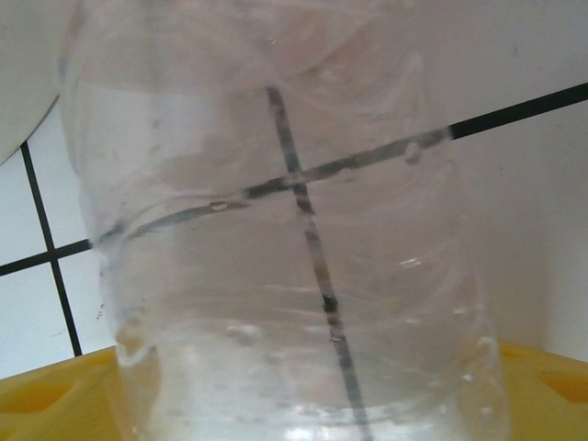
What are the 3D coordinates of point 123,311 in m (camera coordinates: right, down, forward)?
(-0.059, 0.030, 0.125)

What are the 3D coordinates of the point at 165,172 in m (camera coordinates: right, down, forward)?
(-0.042, -0.017, 0.118)

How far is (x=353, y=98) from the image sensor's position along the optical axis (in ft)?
0.330

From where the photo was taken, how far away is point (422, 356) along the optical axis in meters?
0.099

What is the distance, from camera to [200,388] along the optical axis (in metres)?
0.107

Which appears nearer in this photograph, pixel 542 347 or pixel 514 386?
pixel 514 386

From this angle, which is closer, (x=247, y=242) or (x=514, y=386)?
(x=514, y=386)

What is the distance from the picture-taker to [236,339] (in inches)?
4.29

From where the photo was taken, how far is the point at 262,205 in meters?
0.110

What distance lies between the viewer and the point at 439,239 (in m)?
0.096

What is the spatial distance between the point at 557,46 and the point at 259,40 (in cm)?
7.7

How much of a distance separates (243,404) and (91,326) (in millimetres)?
66

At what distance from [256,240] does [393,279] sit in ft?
0.137

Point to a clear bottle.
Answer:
(286, 258)

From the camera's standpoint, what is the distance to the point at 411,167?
0.097m

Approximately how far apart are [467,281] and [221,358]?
73mm

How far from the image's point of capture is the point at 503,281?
9.3cm

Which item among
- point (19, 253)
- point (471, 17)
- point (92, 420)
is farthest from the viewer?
point (19, 253)
